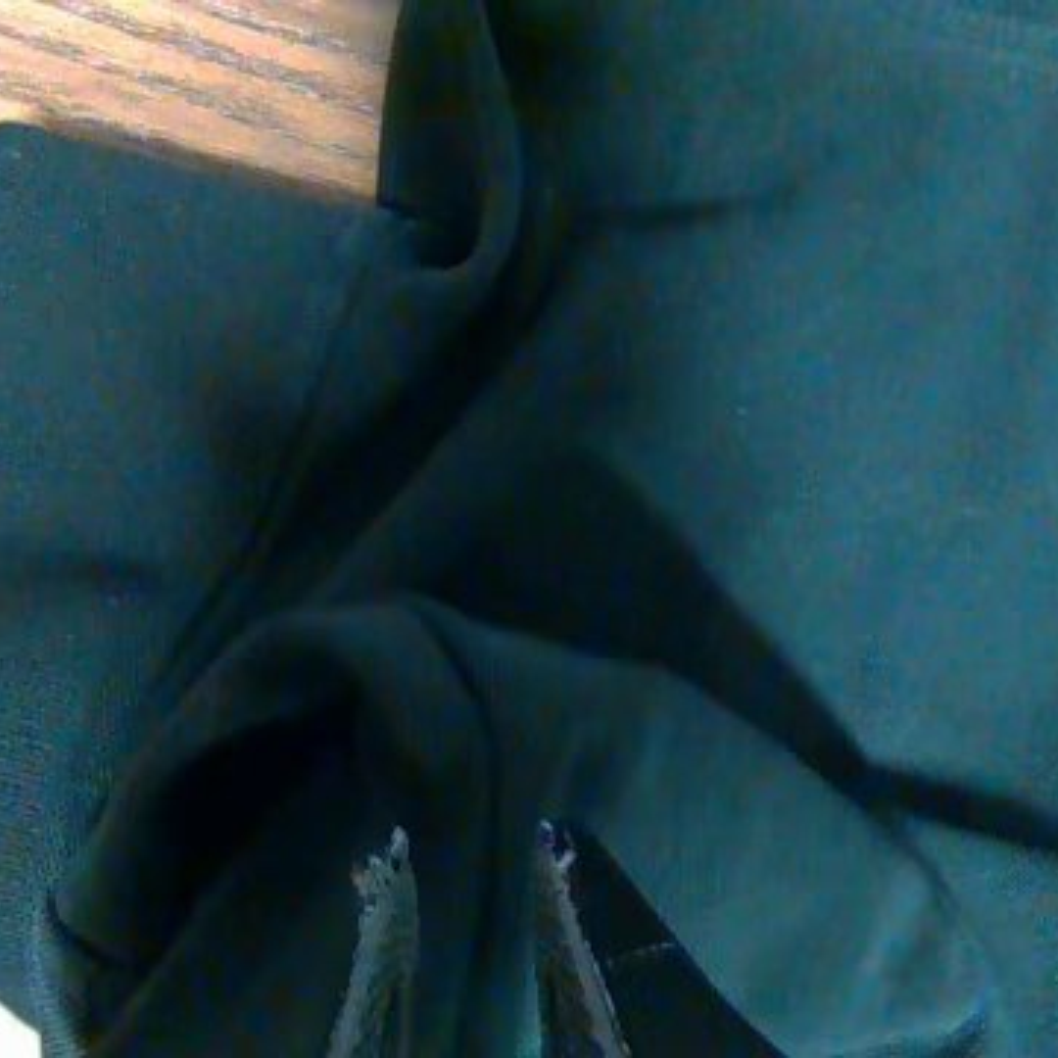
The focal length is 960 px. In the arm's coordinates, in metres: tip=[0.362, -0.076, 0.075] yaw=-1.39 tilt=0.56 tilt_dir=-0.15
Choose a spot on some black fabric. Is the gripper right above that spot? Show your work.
Black fabric: pixel (745, 489)
Spot straight below the gripper: (376, 742)
Error right in the picture ≈ 0.071 m
Error up in the picture ≈ 0.050 m
Picture right, in the arm's axes = (cos(yaw), sin(yaw)) = (cos(-1.39), sin(-1.39)) = (0.180, -0.984)
Picture up, in the arm's axes = (-sin(yaw), cos(yaw)) = (0.984, 0.180)
Move = error right × picture right + error up × picture up = 0.071 × (0.180, -0.984) + 0.050 × (0.984, 0.180) = (0.062, -0.061) m
Target = tip + move = (0.362, -0.076) + (0.062, -0.061) = (0.424, -0.137) m
Length of the move = √(0.062² + (-0.061)²) = 0.087 m
Lined up (within 0.02 m)? 0.087 ≥ 0.02, so no
